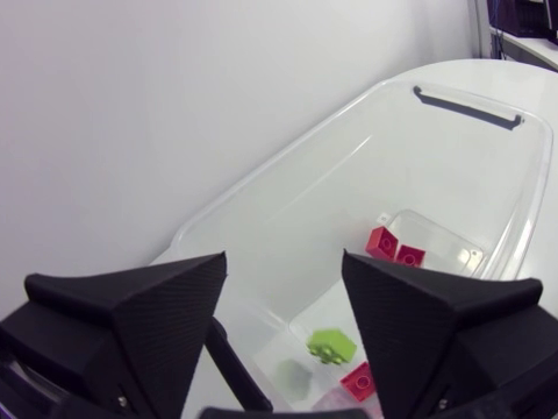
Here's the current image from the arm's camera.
Pick the nearer of the container located at (x=306, y=175) and pixel (x=364, y=28).
Answer: container located at (x=306, y=175)
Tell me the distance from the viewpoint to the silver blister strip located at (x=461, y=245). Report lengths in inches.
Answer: no silver blister strip in view
depth check: pixel (x=245, y=56) vs pixel (x=299, y=83), which is farther
Answer: pixel (x=299, y=83)
